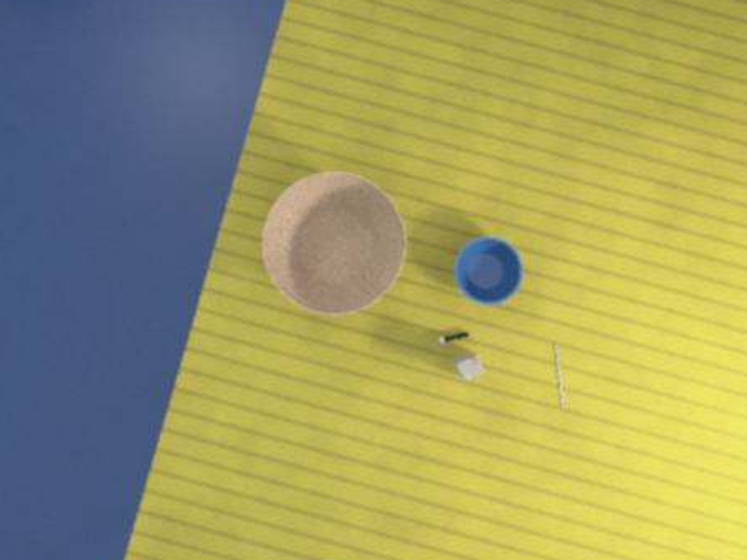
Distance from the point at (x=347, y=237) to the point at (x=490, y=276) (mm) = 188
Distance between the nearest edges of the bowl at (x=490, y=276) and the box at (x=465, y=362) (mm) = 60
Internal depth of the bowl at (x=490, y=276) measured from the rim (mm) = 37
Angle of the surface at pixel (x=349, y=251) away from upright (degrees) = 90
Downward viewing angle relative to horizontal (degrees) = 89
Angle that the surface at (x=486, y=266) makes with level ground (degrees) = 0
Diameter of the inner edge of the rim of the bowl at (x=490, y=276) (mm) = 77
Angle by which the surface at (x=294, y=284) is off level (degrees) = 66
